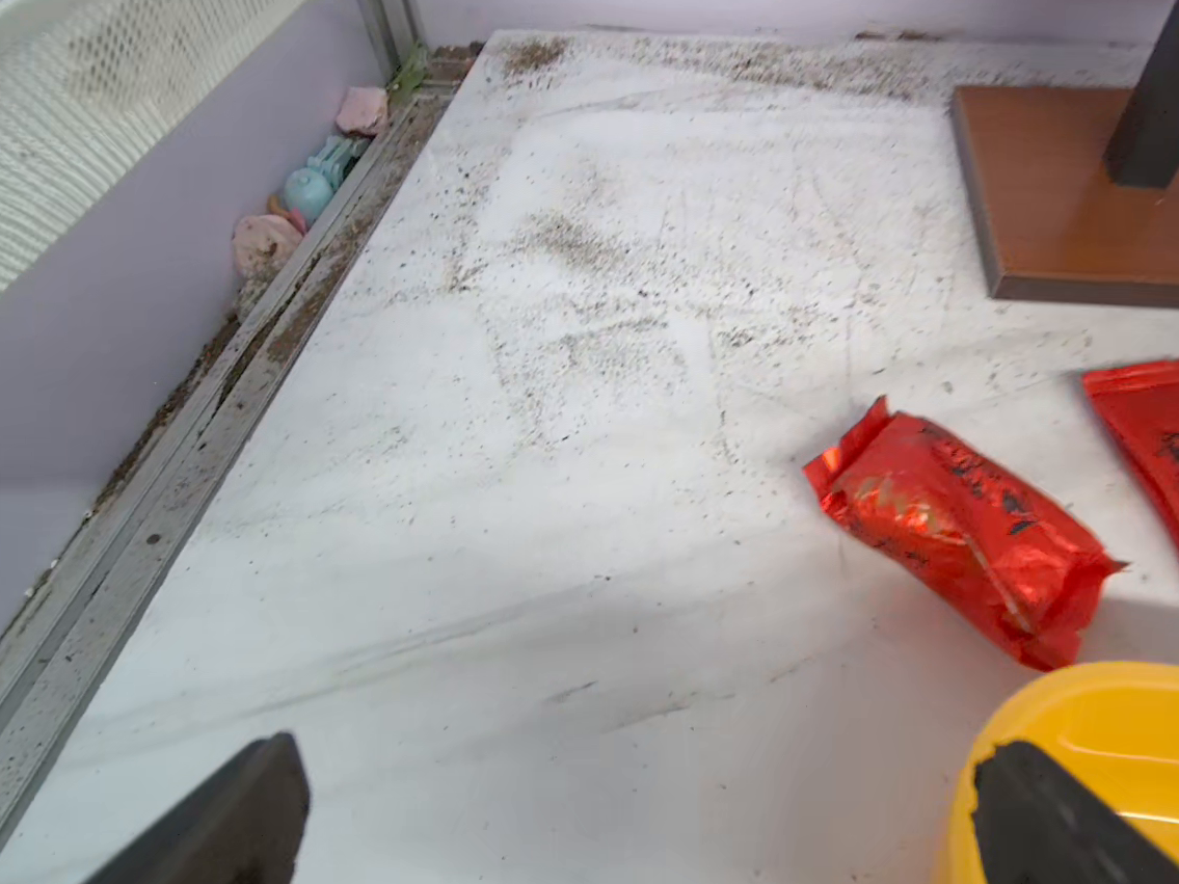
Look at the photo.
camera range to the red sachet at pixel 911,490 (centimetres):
23
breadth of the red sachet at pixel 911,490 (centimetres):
5
